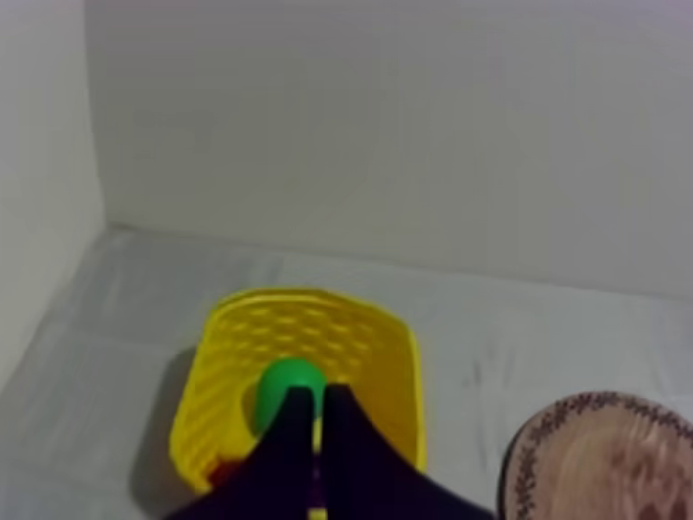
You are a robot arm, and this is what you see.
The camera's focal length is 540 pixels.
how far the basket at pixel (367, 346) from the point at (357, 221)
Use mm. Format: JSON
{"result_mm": 246}

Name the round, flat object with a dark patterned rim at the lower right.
A decorated plate

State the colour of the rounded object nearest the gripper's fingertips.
Bright green

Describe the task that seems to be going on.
The gripper seems to be picking up or placing an item in the basket.

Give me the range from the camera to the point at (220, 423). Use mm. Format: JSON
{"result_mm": 459}

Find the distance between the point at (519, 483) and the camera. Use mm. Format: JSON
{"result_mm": 464}

